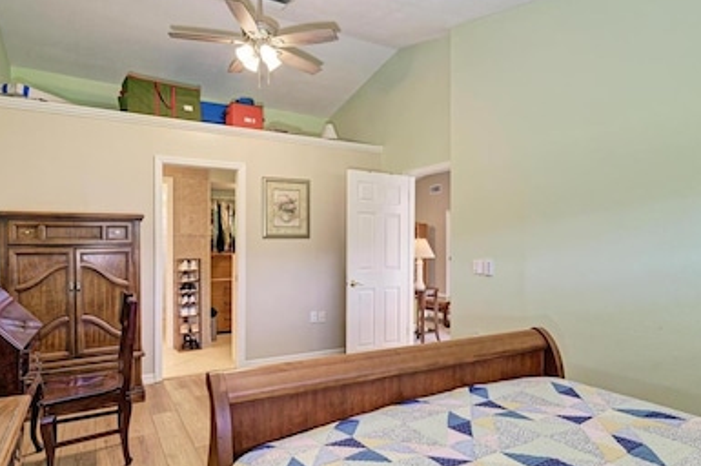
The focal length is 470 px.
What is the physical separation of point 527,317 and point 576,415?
5.36 feet

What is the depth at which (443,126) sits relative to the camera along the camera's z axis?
13.8 ft

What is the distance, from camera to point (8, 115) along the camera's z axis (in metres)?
3.61

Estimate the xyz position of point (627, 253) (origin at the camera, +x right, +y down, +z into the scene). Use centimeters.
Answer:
(156, 12, 263)

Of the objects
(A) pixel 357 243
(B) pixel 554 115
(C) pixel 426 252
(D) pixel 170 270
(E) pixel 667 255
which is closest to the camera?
(E) pixel 667 255

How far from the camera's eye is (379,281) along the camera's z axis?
460 centimetres

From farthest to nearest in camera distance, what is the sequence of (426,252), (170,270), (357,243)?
(426,252)
(170,270)
(357,243)

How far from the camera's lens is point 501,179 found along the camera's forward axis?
3.30 m

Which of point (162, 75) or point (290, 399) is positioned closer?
point (290, 399)

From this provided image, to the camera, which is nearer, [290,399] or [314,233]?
[290,399]

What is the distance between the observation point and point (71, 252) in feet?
10.7

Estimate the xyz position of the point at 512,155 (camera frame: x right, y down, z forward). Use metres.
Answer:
(1.11, -0.53, 3.22)

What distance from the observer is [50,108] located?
3723mm

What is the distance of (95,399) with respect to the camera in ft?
8.26

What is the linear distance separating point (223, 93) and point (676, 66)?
401 cm

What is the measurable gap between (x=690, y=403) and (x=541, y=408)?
1.33 m

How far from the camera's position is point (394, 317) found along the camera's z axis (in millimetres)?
4696

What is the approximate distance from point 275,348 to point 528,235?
2.75 metres

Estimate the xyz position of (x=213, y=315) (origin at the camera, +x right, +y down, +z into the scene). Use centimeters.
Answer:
(-170, 105, 592)

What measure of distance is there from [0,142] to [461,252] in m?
3.56

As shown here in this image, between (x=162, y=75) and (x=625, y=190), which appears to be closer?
(x=625, y=190)

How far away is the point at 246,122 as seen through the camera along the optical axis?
455cm

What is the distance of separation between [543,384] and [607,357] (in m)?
1.08
